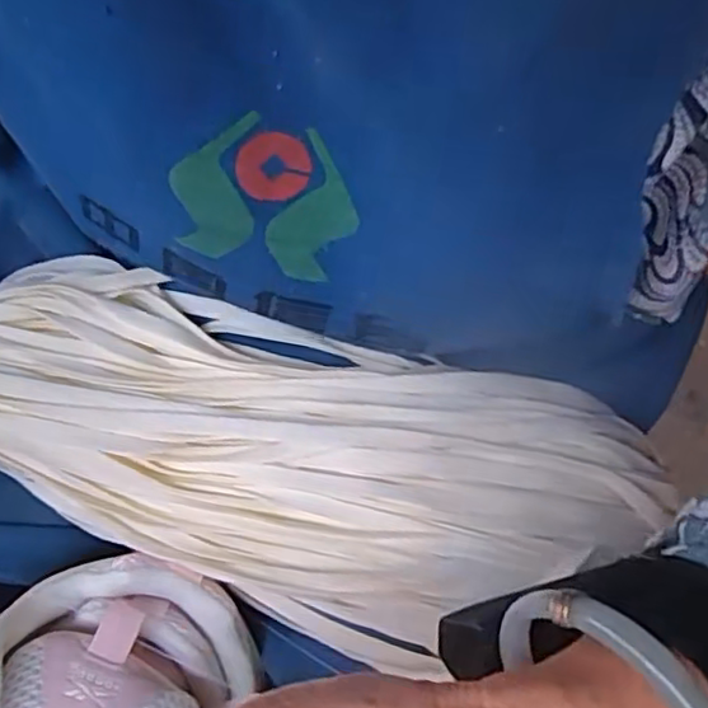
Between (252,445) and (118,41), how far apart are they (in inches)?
5.98

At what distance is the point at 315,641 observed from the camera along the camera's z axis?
31.7 centimetres

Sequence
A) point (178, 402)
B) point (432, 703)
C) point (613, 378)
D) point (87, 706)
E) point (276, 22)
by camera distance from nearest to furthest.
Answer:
point (432, 703), point (276, 22), point (87, 706), point (178, 402), point (613, 378)

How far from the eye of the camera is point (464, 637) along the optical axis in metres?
0.259

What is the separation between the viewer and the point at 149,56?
0.236 metres

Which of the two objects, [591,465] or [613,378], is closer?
[591,465]

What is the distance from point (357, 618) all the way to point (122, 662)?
0.095 meters

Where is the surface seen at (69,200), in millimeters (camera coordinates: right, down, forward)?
(-118, -62, 313)

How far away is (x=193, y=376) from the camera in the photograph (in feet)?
1.038

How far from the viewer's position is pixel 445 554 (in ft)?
1.004

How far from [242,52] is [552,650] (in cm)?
19.2

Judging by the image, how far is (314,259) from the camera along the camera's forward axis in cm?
28.7

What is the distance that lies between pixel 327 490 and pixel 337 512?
0.010 m

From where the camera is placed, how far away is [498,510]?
1.035 feet

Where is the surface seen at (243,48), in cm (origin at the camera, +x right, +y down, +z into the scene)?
(-3.3, -8.5, 22.7)

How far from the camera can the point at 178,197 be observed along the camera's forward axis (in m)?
0.273

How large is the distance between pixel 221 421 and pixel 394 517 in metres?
0.079

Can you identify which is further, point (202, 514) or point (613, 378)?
point (613, 378)

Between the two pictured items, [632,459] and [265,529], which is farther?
[632,459]

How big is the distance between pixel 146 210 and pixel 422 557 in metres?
0.170

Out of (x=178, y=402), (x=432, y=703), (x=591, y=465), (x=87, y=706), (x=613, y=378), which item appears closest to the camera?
(x=432, y=703)

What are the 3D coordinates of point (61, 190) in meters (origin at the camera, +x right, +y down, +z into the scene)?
(-0.119, -0.065, 0.309)

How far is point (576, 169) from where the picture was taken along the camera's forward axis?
227mm
